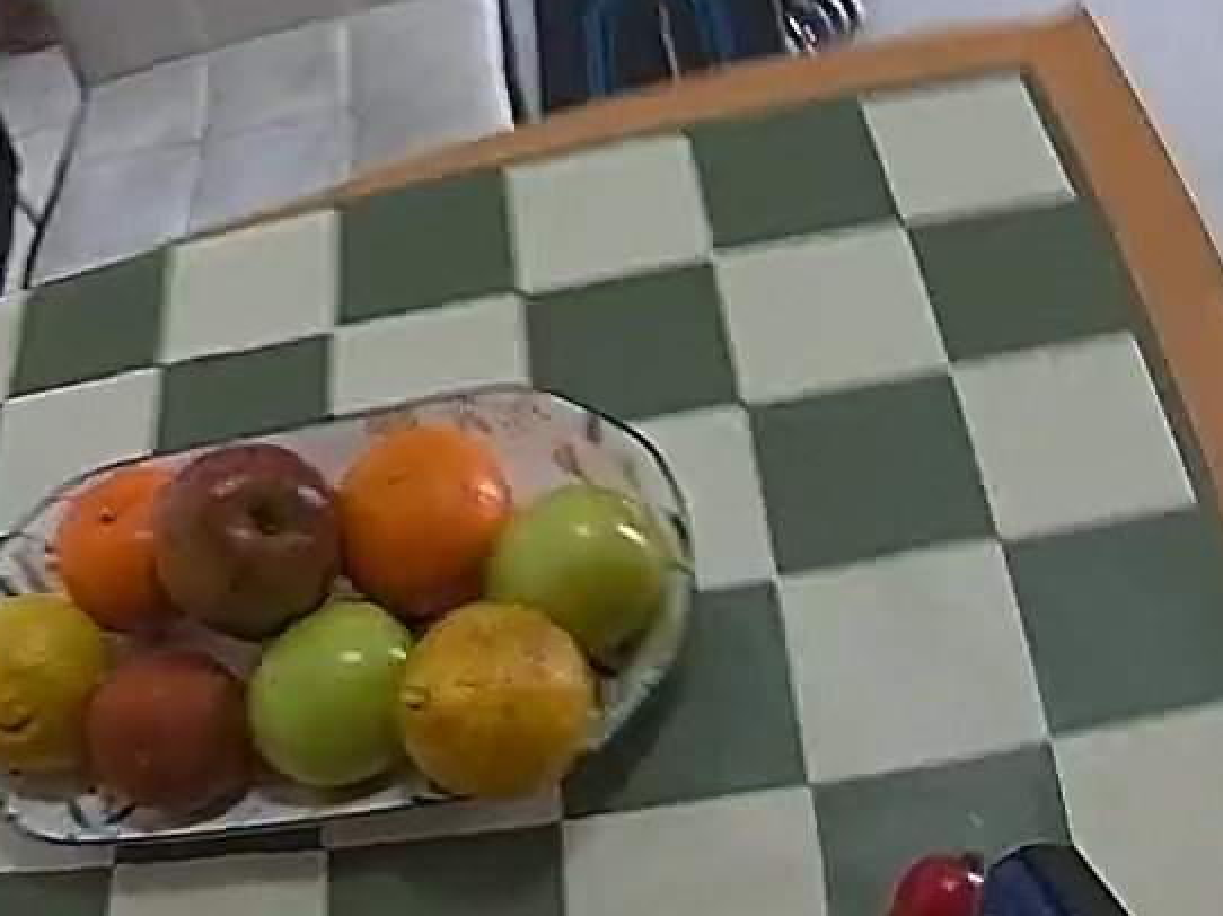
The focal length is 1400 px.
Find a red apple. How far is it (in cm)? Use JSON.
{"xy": [247, 526], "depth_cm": 43.3}
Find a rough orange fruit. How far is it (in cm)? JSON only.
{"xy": [423, 495], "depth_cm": 45.3}
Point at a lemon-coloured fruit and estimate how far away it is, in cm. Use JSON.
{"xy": [34, 659], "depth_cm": 45.0}
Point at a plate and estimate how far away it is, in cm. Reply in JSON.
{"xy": [549, 445], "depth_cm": 49.5}
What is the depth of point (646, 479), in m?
0.469
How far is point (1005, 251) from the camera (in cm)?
51.1
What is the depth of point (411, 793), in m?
0.427
